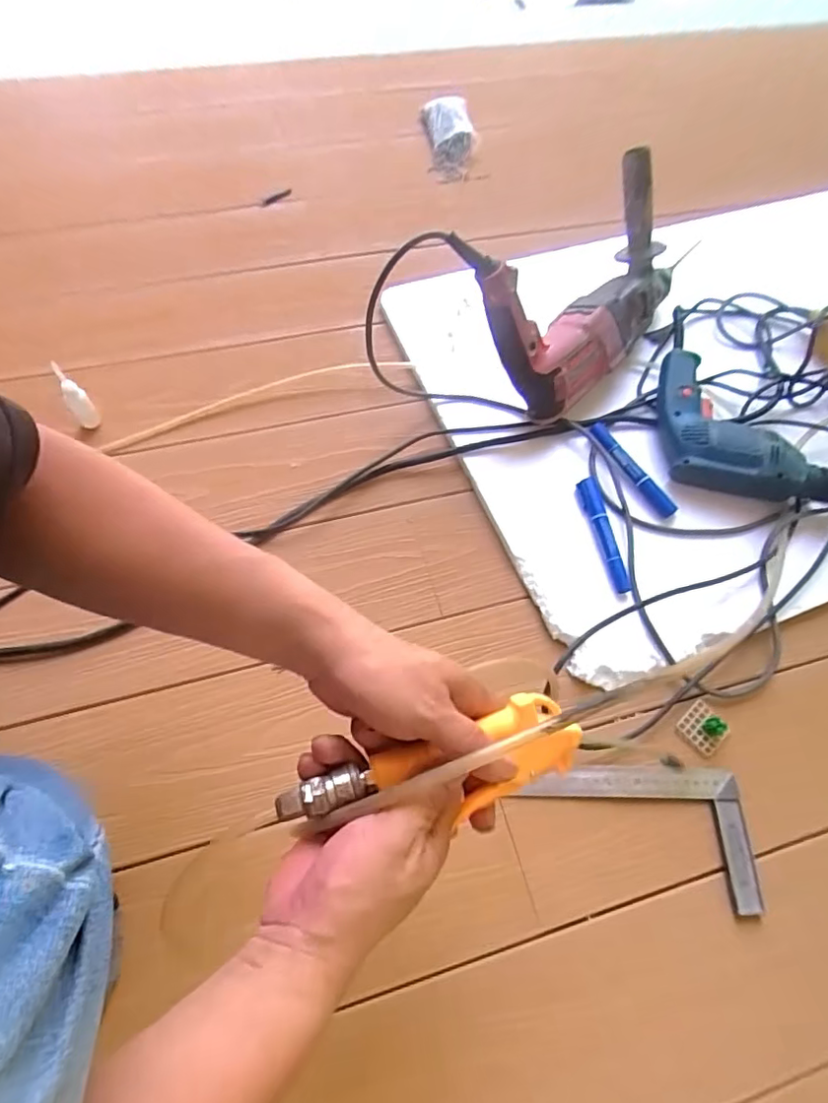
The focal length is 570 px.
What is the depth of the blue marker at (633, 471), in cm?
71.1
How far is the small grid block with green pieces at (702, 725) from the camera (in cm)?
59.2
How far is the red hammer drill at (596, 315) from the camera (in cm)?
70.0
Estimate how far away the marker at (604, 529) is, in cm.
66.7
